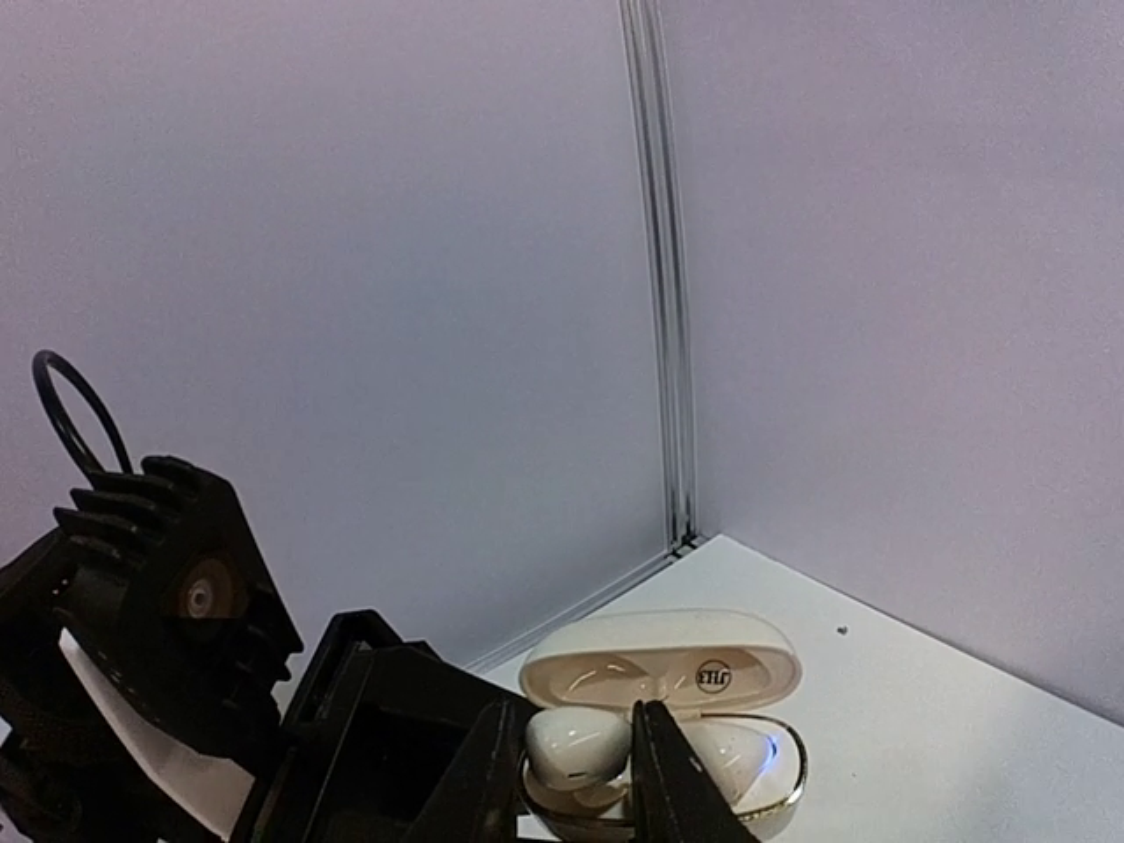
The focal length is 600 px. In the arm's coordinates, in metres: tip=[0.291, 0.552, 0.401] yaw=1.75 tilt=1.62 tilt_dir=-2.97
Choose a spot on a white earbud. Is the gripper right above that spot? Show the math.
White earbud: at (734, 754)
Going straight down, the gripper lands at: (571, 728)
Offset right in the picture: about 0.028 m
Offset up in the picture: about 0.000 m
Picture right, in the arm's axes = (cos(yaw), sin(yaw)) = (cos(1.75), sin(1.75)) = (-0.178, 0.984)
Picture up, in the arm's axes = (-sin(yaw), cos(yaw)) = (-0.984, -0.178)
Move = offset right * picture right + offset up * picture up = 0.028 * (-0.178, 0.984) + 0.000 * (-0.984, -0.178) = (-0.005, 0.028) m
New position = tip + move = (0.291, 0.552) + (-0.005, 0.028) = (0.286, 0.580) m
Distance to move = sqrt((-0.005)^2 + 0.028^2) = 0.028 m
Lined up (within 0.02 m)? 0.028 >= 0.02, so no
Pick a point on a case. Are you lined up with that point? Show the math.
Case: at (715, 662)
Going straight down, the gripper lands at: (571, 728)
Offset right in the picture: about 0.028 m
Offset up in the picture: about 0.014 m
Picture right, in the arm's axes = (cos(yaw), sin(yaw)) = (cos(1.75), sin(1.75)) = (-0.178, 0.984)
Picture up, in the arm's axes = (-sin(yaw), cos(yaw)) = (-0.984, -0.178)
Move = offset right * picture right + offset up * picture up = 0.028 * (-0.178, 0.984) + 0.014 * (-0.984, -0.178) = (-0.019, 0.025) m
New position = tip + move = (0.291, 0.552) + (-0.019, 0.025) = (0.272, 0.577) m
Distance to move = sqrt((-0.019)^2 + 0.025^2) = 0.031 m
Lined up (within 0.02 m)? 0.031 >= 0.02, so no
